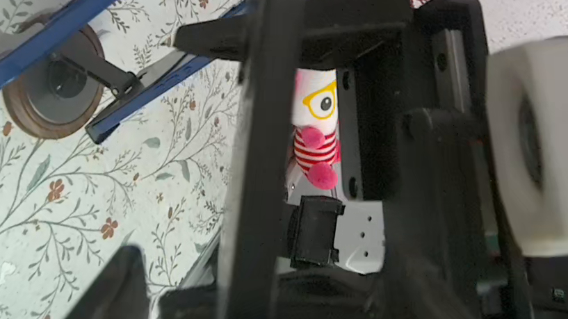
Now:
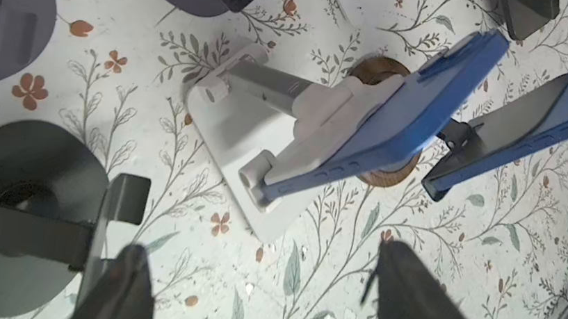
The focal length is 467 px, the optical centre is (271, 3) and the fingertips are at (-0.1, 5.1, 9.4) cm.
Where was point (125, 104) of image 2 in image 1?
out of view
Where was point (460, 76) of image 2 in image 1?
[68, 18]
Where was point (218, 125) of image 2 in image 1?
out of view
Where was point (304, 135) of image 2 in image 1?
out of view
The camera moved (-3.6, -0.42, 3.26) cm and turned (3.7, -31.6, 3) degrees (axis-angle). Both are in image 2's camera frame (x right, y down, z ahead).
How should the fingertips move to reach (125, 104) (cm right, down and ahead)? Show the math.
Same point in image 1: out of view, so can't triangulate
Depth ≈ 27.0 cm
Right of the camera ≈ -8.4 cm
Down from the camera ≈ 5.5 cm
Offset = (right, down, depth) − fingertips = (-8.4, 5.5, 27.0) − (-0.1, 5.1, 9.4) = (-8.3, 0.4, 17.6) cm
Would the fingertips close on that exact spot? no
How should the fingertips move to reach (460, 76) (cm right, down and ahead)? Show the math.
Same point in image 1: (68, 18)
Lens distortion: small
Corrected for the turn = (68, 18) rotated by (-3.7, 31.6, -3) degrees = (339, 50)
Disparity in x = 339 − 460 = -121 px
Pixels from centre = 339 − 271 = 68 px
Depth = (focal length × move right − pixels from centre × move ahead) / disparity = (467 × (-3.6) − 68 × 3.26) / (-121) = (-1681.2 − 221.68) / (-121) = -1902.88 / (-121) = 15.7 cm
Right of the camera ≈ 6.4 cm
Down from the camera ≈ 2.3 cm
Offset = (right, down, depth) − fingertips = (6.4, 2.3, 15.7) − (-0.1, 5.1, 9.4) = (6.5, -2.8, 6.3) cm
Would the fingertips close on that exact spot? no
